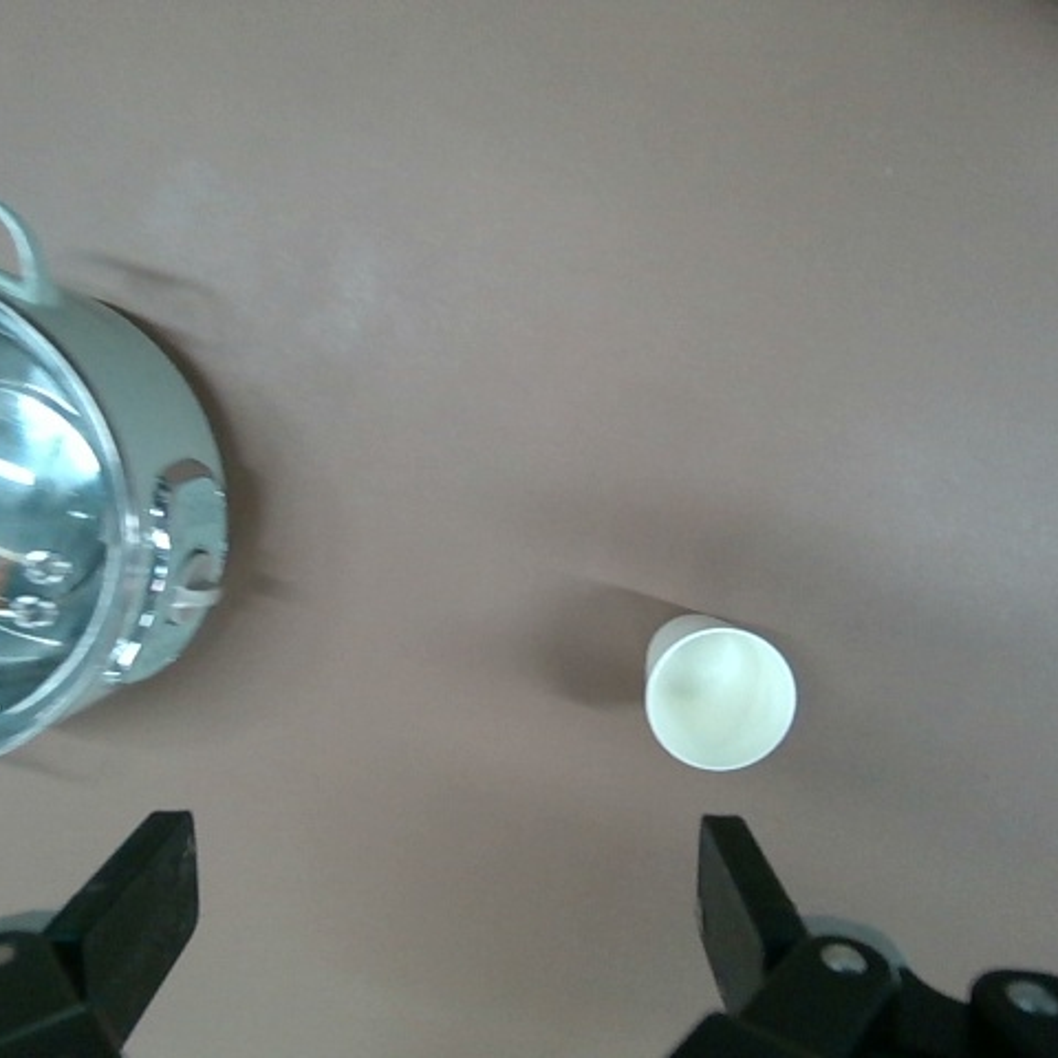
narrower than 18 cm, the cup?
Answer: Yes.
What is the distance between the camera and the cup?
Answer: 46.9 cm.
